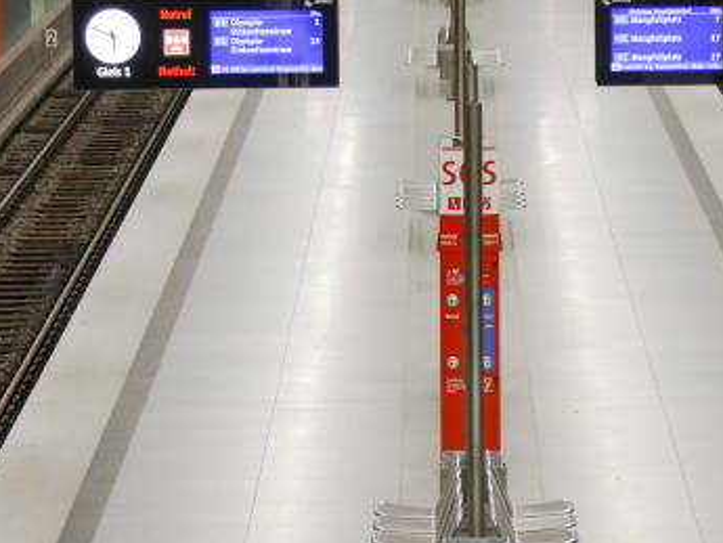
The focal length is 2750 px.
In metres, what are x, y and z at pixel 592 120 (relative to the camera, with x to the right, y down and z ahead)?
(2.22, -1.45, 26.31)

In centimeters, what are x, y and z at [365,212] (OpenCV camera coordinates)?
(3, -48, 2246)

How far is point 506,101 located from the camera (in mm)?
27211

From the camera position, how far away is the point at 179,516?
14.8 m

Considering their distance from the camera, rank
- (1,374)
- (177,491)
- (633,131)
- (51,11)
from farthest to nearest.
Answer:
(51,11) → (633,131) → (1,374) → (177,491)

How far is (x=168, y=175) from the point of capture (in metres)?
24.3

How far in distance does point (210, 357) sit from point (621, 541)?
15.0ft

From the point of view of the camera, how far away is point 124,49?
16.8m

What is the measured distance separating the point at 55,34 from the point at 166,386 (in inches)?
589

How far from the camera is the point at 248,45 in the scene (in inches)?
664

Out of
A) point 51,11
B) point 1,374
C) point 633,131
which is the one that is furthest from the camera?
point 51,11

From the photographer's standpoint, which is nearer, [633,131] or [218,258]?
[218,258]

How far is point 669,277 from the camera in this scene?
2011 centimetres

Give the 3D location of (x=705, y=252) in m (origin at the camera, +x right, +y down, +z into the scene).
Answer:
(2.63, -0.14, 20.95)

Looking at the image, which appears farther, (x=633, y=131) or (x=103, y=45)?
(x=633, y=131)

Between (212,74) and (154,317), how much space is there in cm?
294

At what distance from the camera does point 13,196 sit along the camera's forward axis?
81.3 feet

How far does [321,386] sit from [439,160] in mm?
7165

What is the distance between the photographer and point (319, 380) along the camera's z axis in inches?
690

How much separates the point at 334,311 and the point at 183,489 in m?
4.16

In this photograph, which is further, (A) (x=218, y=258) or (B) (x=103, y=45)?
(A) (x=218, y=258)

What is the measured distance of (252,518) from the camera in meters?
14.8

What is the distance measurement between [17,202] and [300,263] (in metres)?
5.02
